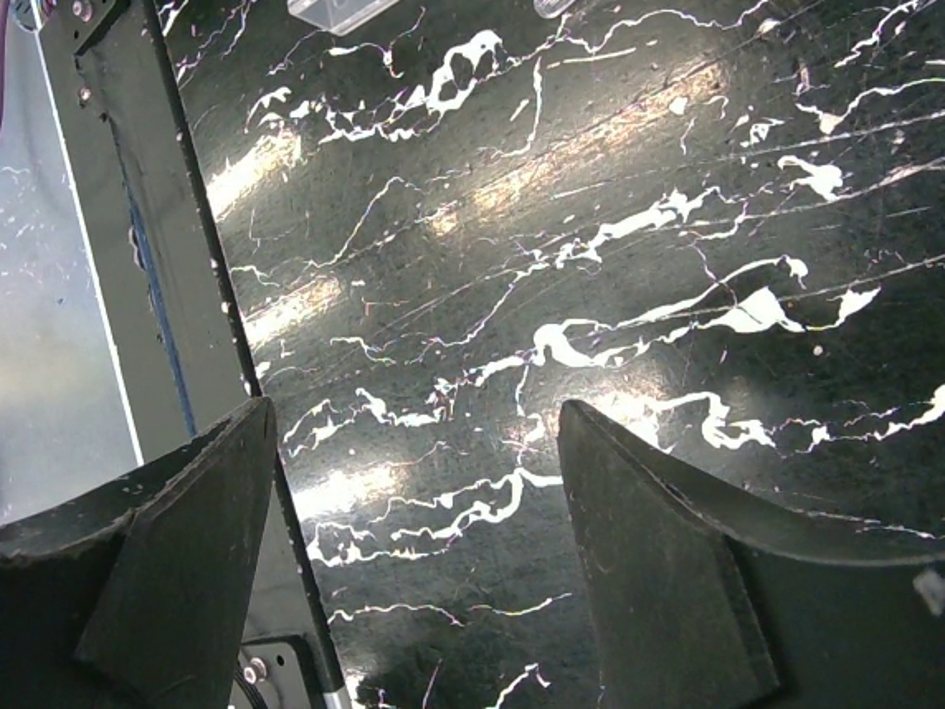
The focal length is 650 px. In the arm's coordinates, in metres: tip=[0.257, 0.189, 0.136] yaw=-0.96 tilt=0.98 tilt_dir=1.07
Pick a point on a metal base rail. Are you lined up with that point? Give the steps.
Metal base rail: pixel (136, 108)
Spot straight below the gripper: (597, 368)
Gap right in the image ≈ -0.307 m
Gap up in the image ≈ 0.158 m
Image right, in the arm's axes = (cos(yaw), sin(yaw)) = (cos(-0.96), sin(-0.96)) = (0.574, -0.819)
Image up, in the arm's axes = (-sin(yaw), cos(yaw)) = (0.819, 0.574)
Move = gap right * image right + gap up * image up = -0.307 * (0.574, -0.819) + 0.158 * (0.819, 0.574) = (-0.047, 0.342) m
Goal = tip + move = (0.257, 0.189) + (-0.047, 0.342) = (0.210, 0.531) m
Length of the move = sqrt((-0.047)^2 + 0.342^2) = 0.345 m
Lined up (within 0.02 m)? 0.345 >= 0.02, so no
